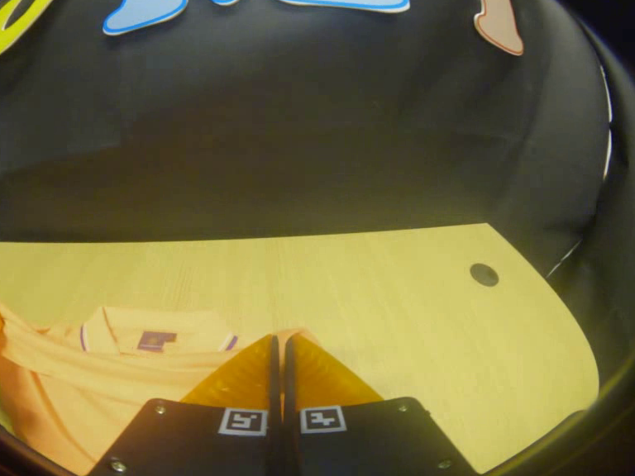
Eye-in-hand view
* **camera range to the collar seen at (146,332):** 22 centimetres
* **foreground pick, point (337,317) vs point (370,149):** point (337,317)
* **camera-nearest of point (312,354) and the table seen at (394,311):** point (312,354)
* **more distant of point (328,63) / point (241,254):** point (241,254)
* **point (212,232) depth value:** 37 centimetres
* **depth at point (477,351):** 25 centimetres
